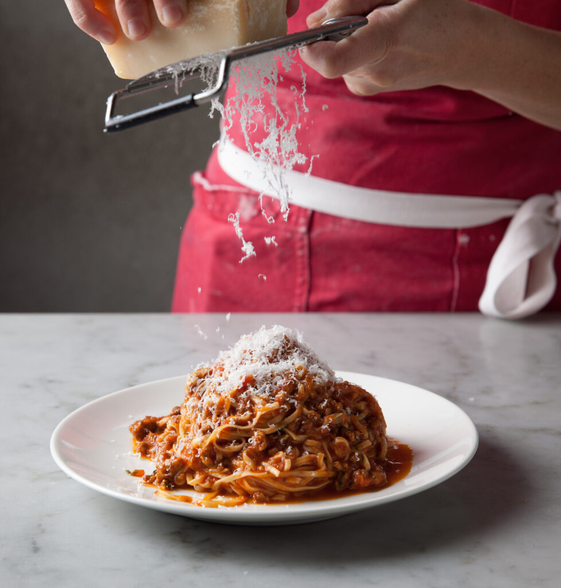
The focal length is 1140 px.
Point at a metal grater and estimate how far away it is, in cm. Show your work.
Location: (223, 73)
Opposite edges: (106, 115), (362, 16)
Apparent size = √((362 - 106)² + (115 - 16)²) = 274 px
True size ≈ 16.3 cm
Distance = focal length × true size / apparent size = 1140 × 16.3 / 274 = 67.8 cm
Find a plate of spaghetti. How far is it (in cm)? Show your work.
Location: (265, 437)
Opposite edges: (50, 443), (476, 434)
Apparent size = √((476 - 50)² + (443 - 434)²) = 426 px
True size ≈ 27.1 cm
Distance = focal length × true size / apparent size = 1140 × 27.1 / 426 = 72.5 cm
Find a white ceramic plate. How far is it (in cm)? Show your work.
Location: (112, 454)
Opposite edges: (53, 454), (476, 445)
Apparent size = √((476 - 53)² + (454 - 445)²) = 423 px
True size ≈ 27.6 cm
Distance = focal length × true size / apparent size = 1140 × 27.6 / 423 = 74.4 cm
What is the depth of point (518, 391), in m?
0.920
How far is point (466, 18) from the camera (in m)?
0.907
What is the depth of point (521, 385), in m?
0.936
